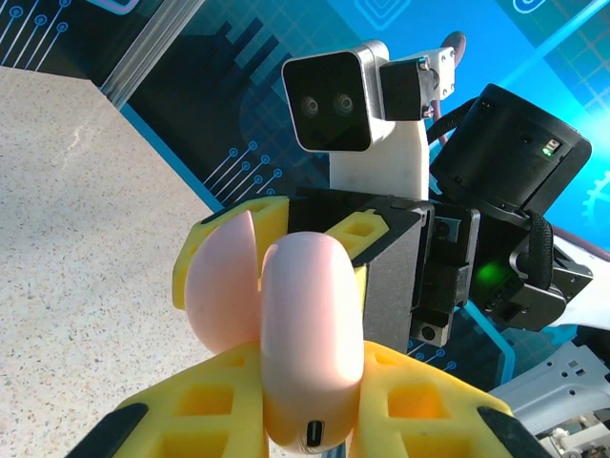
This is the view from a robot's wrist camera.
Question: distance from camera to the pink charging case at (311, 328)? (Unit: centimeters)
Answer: ~6.6cm

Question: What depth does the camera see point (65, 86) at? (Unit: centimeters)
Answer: ~61.5cm

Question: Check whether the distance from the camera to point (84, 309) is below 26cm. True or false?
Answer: false

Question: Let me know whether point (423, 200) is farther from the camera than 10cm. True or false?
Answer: true

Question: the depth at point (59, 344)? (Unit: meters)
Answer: ~0.334m

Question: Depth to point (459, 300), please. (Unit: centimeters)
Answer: ~15.5cm

